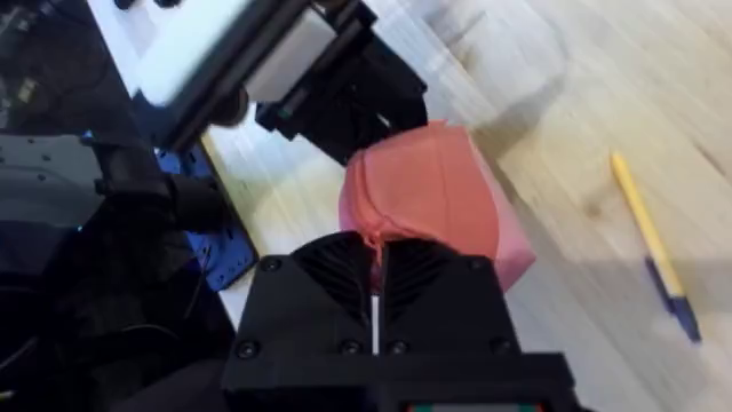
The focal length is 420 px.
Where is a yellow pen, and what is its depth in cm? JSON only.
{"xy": [652, 247], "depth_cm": 30.9}
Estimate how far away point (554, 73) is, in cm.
35.5
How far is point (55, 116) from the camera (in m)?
2.01
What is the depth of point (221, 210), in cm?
48.1
